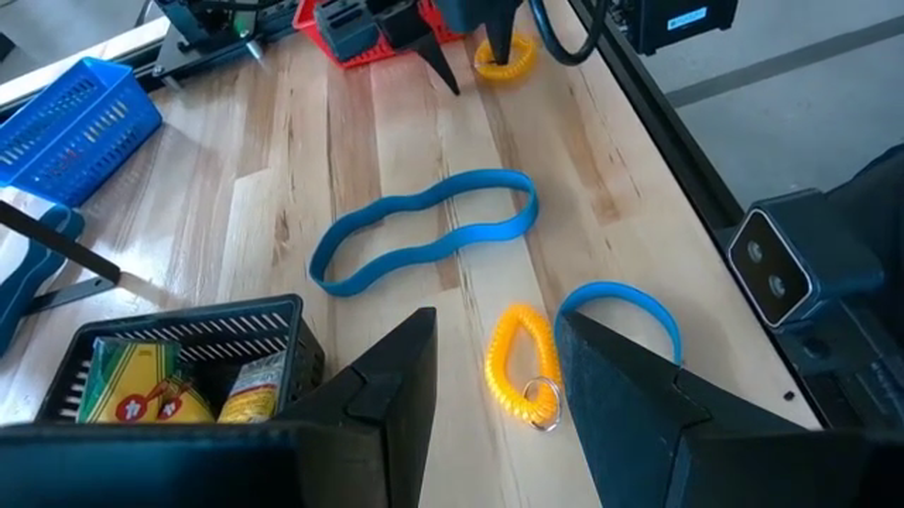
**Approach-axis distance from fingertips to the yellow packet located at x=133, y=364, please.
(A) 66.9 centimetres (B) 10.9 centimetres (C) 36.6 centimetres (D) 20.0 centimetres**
(B) 10.9 centimetres

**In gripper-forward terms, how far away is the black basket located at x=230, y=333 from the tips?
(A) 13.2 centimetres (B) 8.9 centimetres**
(A) 13.2 centimetres

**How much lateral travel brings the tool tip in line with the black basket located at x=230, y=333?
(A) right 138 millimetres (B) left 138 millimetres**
(B) left 138 millimetres

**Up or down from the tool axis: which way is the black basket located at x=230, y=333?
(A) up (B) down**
(B) down

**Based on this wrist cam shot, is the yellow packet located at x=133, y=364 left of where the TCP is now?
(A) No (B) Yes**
(B) Yes

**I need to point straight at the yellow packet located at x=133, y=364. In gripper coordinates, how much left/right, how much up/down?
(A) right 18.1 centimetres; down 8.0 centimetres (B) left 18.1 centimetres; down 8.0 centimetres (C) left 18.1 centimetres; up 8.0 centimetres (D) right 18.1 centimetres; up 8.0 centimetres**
(B) left 18.1 centimetres; down 8.0 centimetres

